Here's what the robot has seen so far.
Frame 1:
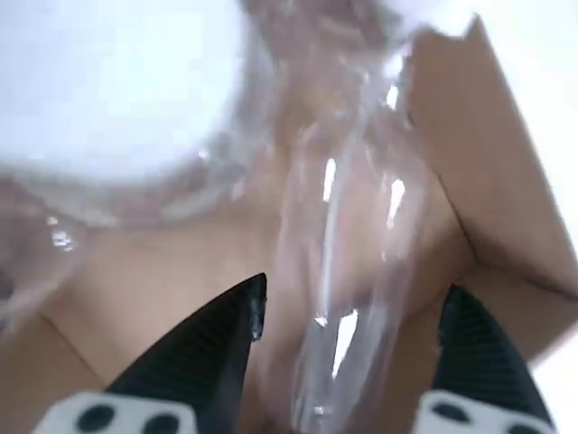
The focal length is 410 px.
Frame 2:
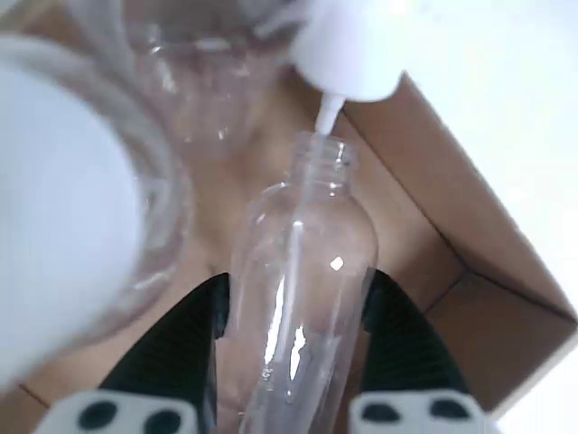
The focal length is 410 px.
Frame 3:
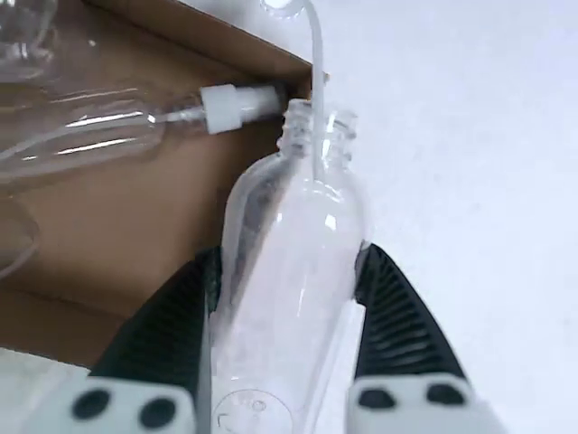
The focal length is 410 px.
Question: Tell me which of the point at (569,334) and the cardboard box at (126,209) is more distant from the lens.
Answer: Looks like the point at (569,334).

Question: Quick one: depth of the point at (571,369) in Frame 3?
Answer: Close to 28.8 cm.

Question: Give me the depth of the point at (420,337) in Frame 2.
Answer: Approximately 9.7 cm.

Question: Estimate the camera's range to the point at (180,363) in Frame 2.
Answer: Its depth is about 8.8 cm.

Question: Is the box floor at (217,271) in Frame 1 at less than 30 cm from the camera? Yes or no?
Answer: yes

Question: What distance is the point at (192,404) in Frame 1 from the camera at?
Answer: Approximately 7.8 cm.

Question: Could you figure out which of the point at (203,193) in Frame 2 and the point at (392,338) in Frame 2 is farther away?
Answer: The point at (203,193) in Frame 2 is more distant.

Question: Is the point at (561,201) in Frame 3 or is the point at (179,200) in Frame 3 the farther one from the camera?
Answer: My answer is the point at (561,201) in Frame 3.

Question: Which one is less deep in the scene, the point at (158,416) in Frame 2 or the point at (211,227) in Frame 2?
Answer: That would be the point at (158,416) in Frame 2.

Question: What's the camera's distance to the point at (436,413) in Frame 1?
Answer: Estimated at 7.1 cm.

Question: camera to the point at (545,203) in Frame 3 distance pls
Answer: It's roughly 27.2 cm from the lens.

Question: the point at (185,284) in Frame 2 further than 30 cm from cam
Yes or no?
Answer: no

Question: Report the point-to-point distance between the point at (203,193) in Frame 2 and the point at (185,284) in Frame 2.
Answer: Around 3.7 cm.

